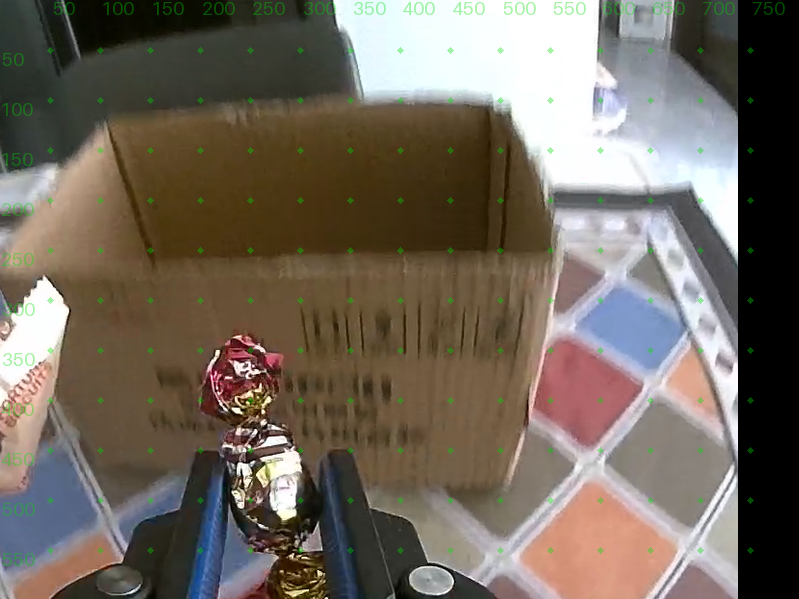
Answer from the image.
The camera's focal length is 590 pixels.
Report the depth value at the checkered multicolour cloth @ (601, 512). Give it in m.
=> ~0.282 meters
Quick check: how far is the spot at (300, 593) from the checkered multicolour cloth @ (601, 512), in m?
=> ~0.234 meters
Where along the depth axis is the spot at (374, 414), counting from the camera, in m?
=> ~0.253 meters
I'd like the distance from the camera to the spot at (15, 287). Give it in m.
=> ~0.216 meters
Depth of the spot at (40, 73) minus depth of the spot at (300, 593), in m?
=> ~1.320 meters
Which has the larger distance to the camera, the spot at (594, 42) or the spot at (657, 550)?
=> The spot at (594, 42)
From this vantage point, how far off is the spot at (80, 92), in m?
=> ~0.612 meters
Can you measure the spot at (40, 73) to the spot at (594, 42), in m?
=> ~1.467 meters
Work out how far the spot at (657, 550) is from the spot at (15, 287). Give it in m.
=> ~0.331 meters
